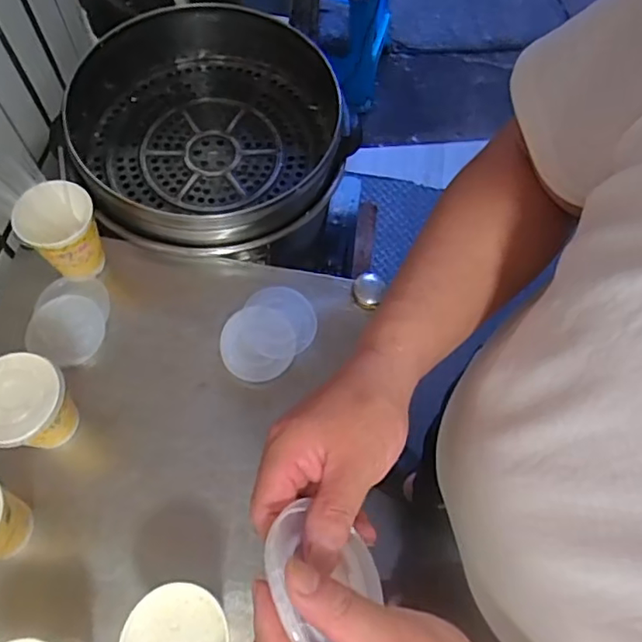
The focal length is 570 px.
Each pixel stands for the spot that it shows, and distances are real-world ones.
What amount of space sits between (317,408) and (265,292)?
0.31 m

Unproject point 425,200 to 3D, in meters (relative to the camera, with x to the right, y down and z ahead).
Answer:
(0.300, -0.349, 1.625)

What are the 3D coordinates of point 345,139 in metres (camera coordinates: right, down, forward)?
(0.030, -0.232, 0.706)

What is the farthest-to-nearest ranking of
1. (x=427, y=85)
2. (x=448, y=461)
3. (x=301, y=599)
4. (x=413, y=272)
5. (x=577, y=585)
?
1. (x=427, y=85)
2. (x=448, y=461)
3. (x=413, y=272)
4. (x=577, y=585)
5. (x=301, y=599)

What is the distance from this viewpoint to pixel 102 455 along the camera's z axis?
0.59 meters

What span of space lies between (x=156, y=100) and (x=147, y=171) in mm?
135

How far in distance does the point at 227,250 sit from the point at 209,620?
0.38 meters

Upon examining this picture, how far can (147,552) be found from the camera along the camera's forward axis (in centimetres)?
55.5

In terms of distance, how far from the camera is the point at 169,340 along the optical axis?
0.62m

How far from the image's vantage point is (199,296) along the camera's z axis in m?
0.65

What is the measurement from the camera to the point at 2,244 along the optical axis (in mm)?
681

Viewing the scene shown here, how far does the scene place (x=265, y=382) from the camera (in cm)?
61.0

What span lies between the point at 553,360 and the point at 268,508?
170 mm

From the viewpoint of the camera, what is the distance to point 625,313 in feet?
0.87

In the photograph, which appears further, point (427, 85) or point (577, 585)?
point (427, 85)

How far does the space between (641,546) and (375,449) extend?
5.13 inches

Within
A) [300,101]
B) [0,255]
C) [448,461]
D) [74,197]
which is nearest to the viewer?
[448,461]

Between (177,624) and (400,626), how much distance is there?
0.24 metres

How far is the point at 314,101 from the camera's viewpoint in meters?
0.79

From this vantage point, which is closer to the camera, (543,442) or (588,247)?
(588,247)

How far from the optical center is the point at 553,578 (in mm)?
323

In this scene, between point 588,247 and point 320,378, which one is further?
point 320,378

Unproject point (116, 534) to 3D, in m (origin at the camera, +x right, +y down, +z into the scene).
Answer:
(-0.197, 0.203, 0.564)
